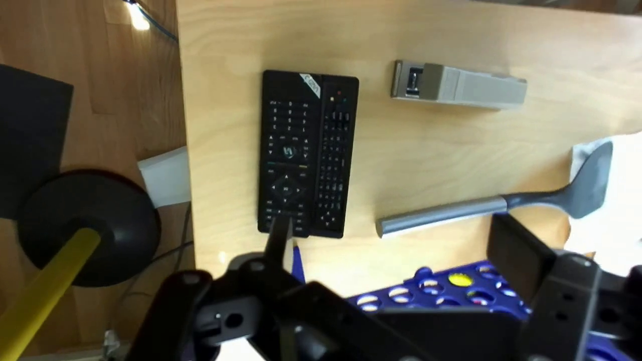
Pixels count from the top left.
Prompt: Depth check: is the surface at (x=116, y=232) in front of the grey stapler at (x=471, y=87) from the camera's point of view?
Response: no

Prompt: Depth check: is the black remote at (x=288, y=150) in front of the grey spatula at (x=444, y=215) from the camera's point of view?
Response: yes

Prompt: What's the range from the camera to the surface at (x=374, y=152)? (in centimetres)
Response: 39.6 centimetres

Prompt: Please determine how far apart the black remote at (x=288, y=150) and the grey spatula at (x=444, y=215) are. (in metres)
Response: 0.204 metres

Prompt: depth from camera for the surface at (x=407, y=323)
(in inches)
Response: 3.6 inches

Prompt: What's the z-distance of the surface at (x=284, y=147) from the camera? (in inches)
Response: 13.7 inches

